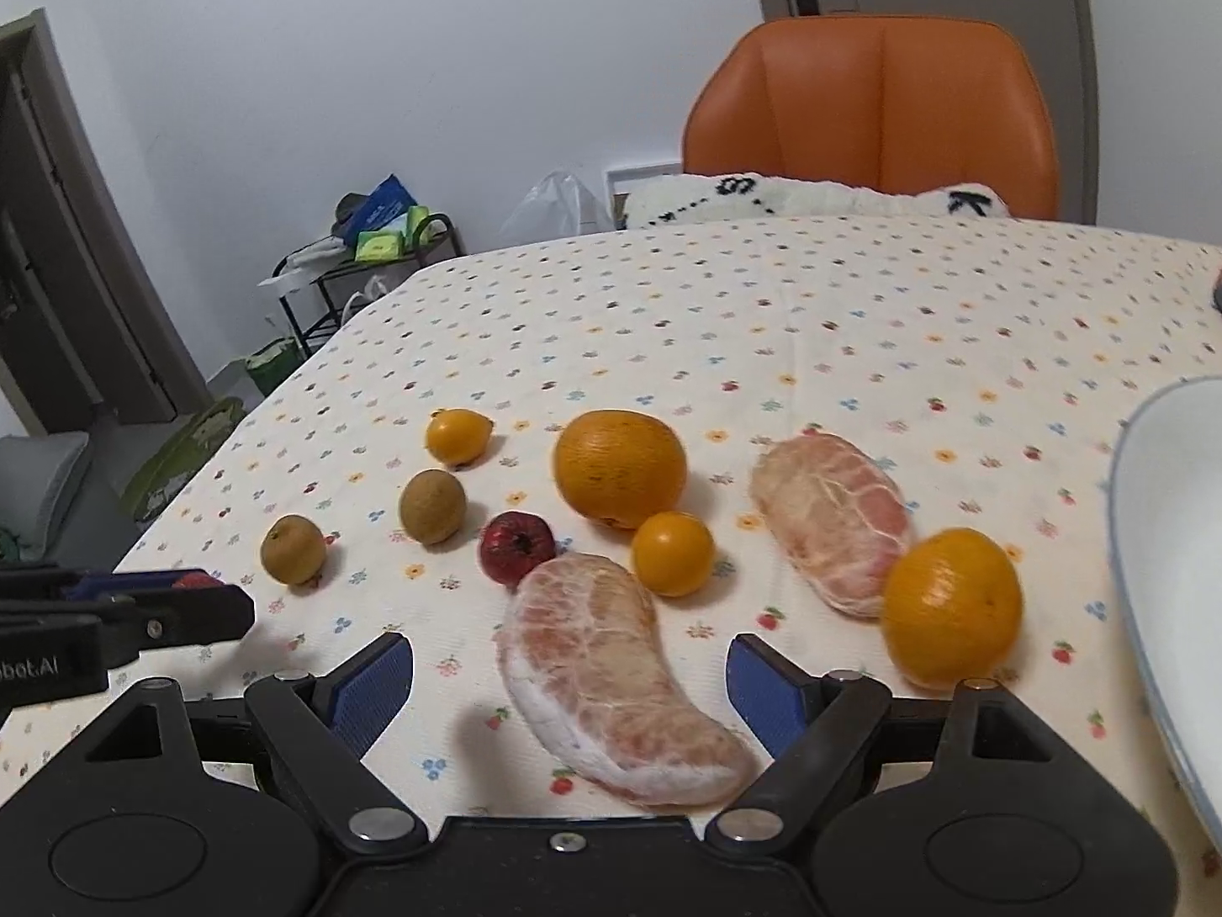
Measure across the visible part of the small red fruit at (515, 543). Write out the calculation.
Real size: about 2.5 cm
Edges: (483, 569), (544, 521)
Size in the image = sqrt((544 - 483)^2 + (569 - 521)^2) = 78 px
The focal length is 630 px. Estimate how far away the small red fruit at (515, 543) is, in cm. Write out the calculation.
Depth = focal length * real size / size in the image = 630 * 2.5 / 78 = 20.2 cm
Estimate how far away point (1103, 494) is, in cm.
16.1
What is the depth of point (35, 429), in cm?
170.9
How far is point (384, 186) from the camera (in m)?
1.698
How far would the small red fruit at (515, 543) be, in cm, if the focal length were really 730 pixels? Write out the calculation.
Depth = focal length * real size / size in the image = 730 * 2.5 / 78 = 23.4 cm
